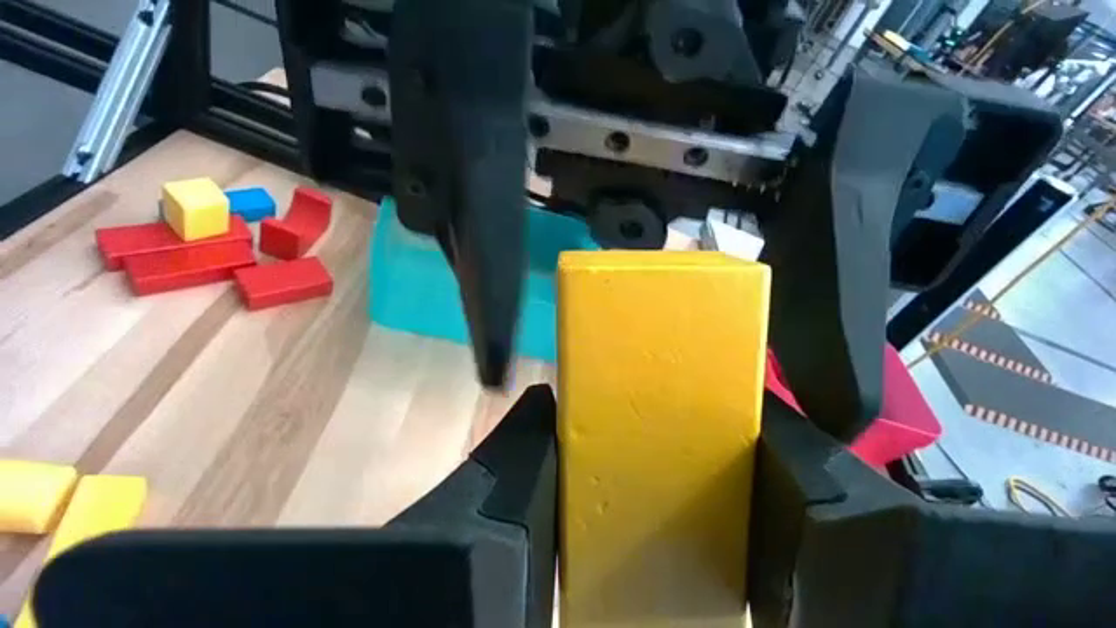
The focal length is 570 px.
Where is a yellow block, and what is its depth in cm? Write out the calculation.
Pixel: (663, 384)
Edge pixels: (558, 438), (757, 441)
Size in the image = sqrt((757 - 558)^2 + (441 - 438)^2) = 199 px
Physical size: about 2.9 cm
Depth = focal length * physical size / size in the image = 570 * 2.9 / 199 = 8.3 cm
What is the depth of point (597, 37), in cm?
13.2
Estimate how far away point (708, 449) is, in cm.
8.0
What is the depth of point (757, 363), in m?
0.079
